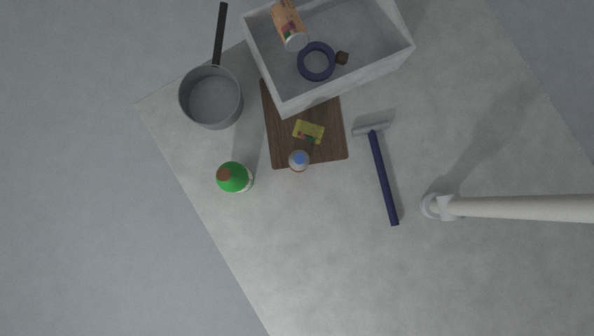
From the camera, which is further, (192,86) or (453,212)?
(192,86)

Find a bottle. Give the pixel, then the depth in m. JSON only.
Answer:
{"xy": [234, 177], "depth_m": 0.880}

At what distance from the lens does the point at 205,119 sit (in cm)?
112.6

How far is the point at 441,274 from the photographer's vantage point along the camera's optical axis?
43.73 inches

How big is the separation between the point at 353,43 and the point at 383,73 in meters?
0.13

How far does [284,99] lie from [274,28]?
20.8cm

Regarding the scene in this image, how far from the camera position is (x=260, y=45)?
1.14 meters

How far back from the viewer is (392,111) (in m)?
1.14

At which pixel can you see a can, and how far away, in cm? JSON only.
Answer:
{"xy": [289, 26], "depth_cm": 93.8}

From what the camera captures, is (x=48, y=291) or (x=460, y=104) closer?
(x=460, y=104)

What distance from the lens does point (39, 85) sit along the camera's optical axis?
77.65 inches

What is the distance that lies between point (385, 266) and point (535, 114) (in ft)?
2.10

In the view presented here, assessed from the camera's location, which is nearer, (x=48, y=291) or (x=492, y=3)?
(x=48, y=291)

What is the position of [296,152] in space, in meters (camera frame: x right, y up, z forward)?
(-0.001, 0.041, 1.000)

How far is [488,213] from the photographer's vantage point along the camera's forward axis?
813mm

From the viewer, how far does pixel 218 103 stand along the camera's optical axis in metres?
1.13

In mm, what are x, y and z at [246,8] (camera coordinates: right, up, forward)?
(-264, 840, 2016)

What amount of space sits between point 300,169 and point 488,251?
60.9cm

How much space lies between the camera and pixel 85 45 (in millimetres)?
1989

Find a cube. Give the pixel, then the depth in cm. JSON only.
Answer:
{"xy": [341, 57], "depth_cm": 109.1}
